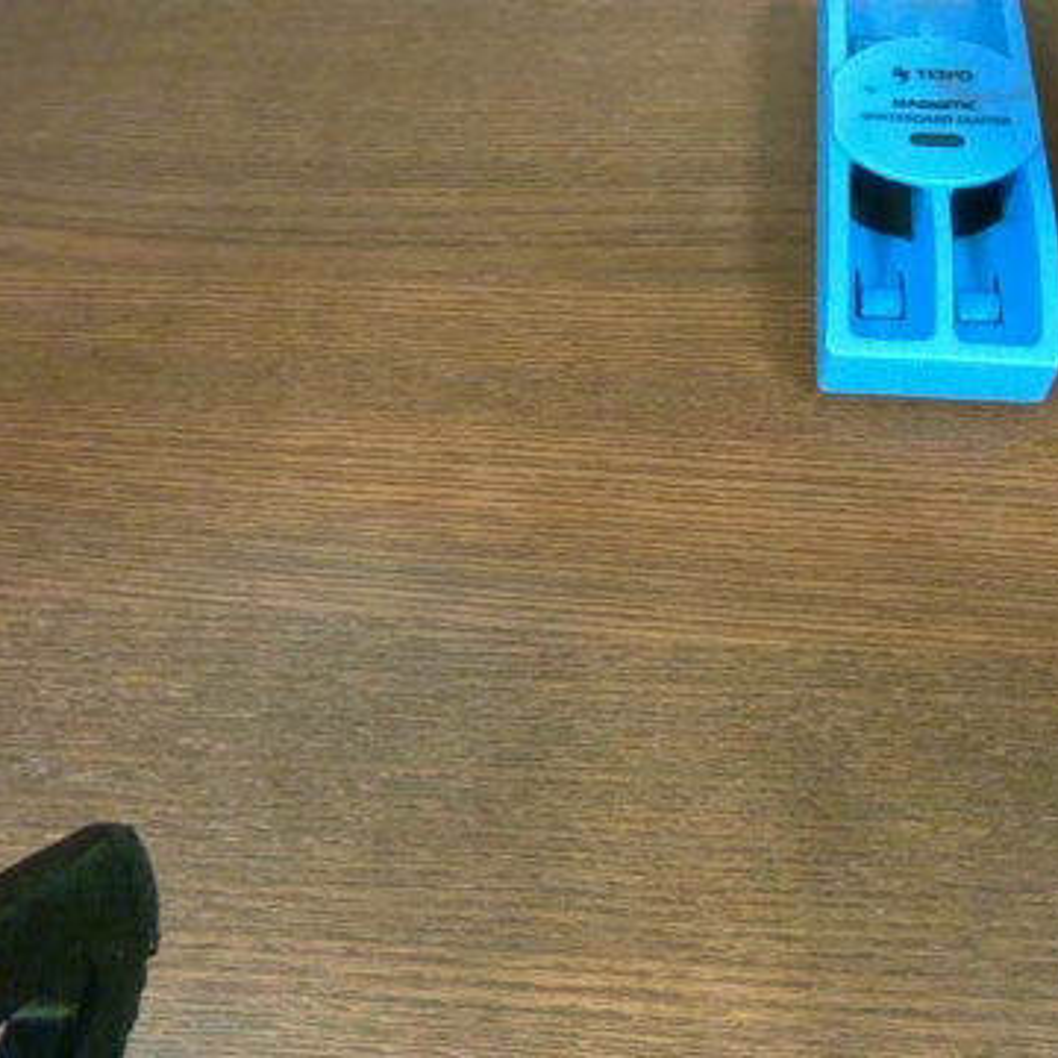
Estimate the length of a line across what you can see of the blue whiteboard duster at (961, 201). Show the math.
Actual size ~ 5.5 cm
Opposite edges: (821, 201), (1053, 201)
Size in the image = 1053 - 821 = 232 px
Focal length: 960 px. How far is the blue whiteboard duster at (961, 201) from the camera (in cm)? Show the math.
Depth = focal length * actual size / size in the image = 960 * 5.5 / 232 = 22.8 cm
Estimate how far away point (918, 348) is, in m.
0.211
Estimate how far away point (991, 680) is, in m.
0.194
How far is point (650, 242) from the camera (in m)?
0.256
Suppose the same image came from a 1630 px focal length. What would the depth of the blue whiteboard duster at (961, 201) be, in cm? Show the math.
Depth = focal length * actual size / size in the image = 1630 * 5.5 / 232 = 38.6 cm
